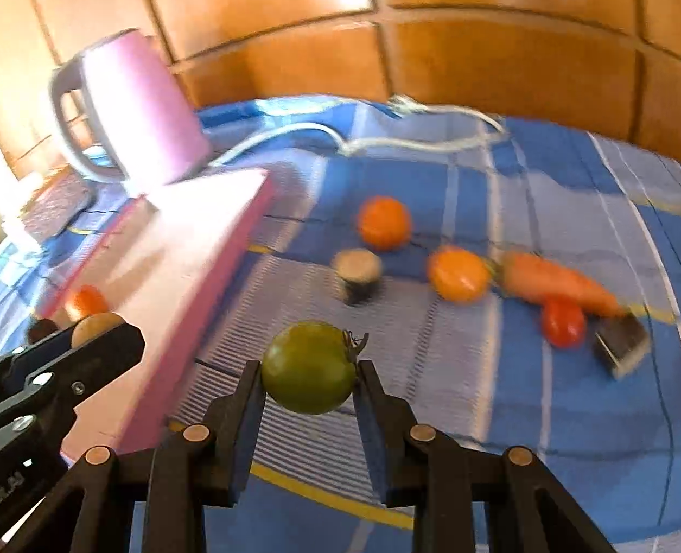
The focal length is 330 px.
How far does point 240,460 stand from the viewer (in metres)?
0.071

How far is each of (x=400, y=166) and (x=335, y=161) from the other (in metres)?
0.065

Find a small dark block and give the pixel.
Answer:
(622,344)

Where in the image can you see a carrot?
(554, 284)

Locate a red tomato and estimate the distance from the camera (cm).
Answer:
(562, 322), 16.4 cm

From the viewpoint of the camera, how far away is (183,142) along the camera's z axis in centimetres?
38.0

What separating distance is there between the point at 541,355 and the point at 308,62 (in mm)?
480

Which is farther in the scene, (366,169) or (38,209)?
(38,209)

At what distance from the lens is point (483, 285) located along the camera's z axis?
19.6cm

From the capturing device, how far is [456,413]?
15.7 cm

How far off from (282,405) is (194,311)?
126 mm

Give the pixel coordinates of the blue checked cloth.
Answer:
(587, 417)

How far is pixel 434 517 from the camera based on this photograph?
1.95 inches

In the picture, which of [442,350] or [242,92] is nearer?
[442,350]

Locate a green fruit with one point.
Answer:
[309, 368]

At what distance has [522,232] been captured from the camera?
0.244 metres

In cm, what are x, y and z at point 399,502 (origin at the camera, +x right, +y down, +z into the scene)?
(1.5, 5.2, 6.4)

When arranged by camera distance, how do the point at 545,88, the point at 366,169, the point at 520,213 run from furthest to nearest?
the point at 545,88
the point at 366,169
the point at 520,213

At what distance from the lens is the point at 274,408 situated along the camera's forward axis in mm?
174

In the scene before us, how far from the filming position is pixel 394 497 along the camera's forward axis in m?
0.064

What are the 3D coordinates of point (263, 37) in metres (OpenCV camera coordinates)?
(-0.108, -0.371, 0.410)

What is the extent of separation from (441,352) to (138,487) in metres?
0.168
